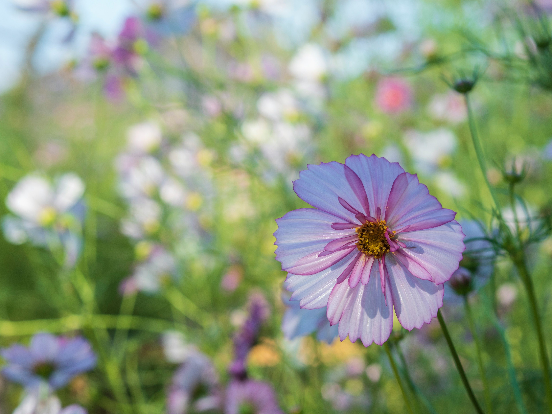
Query: Of the flower disc floret at [372, 239] and the blurred purple flower at [248, 334], which one is farther from the camera?
Result: the blurred purple flower
Query: If I'm looking through this camera, how far away is the pale lavender petal at [362, 311]?
Result: 188 millimetres
Query: With the gripper opened to 50 millimetres, will the pale lavender petal at [362, 311] fit between the fingers? True or false?
Result: true
